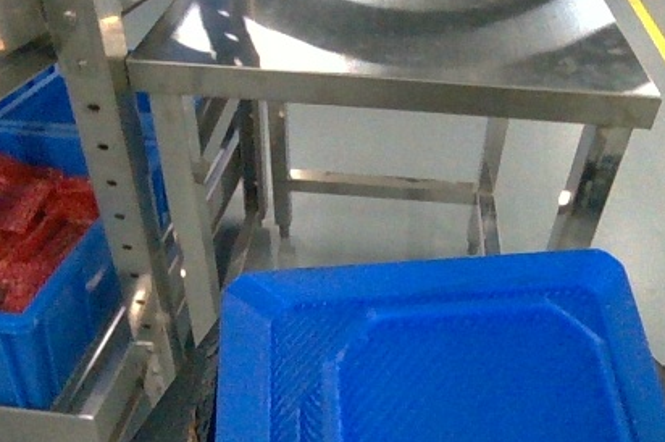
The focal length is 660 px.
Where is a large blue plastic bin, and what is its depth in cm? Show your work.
Position in the image: (446, 404)
Edges: (218, 400), (664, 400)
Apparent size = 664 - 218 = 446 px
True size ≈ 4.6 cm
Depth = focal length · true size / apparent size = 660 · 4.6 / 446 = 6.8 cm
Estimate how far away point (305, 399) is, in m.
0.063
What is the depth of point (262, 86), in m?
0.670
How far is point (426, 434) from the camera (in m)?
0.065
